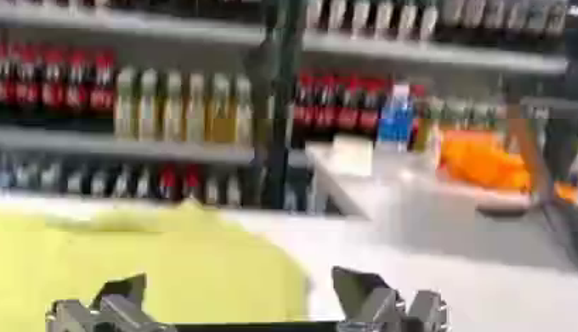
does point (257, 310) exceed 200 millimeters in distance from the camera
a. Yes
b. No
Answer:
a
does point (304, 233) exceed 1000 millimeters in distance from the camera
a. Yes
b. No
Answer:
b
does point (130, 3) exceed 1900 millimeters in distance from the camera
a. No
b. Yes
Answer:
a
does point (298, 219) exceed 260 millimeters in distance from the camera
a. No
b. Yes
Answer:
b
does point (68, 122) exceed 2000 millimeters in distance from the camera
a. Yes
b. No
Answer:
b
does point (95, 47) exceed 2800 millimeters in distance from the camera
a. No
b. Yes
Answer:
a
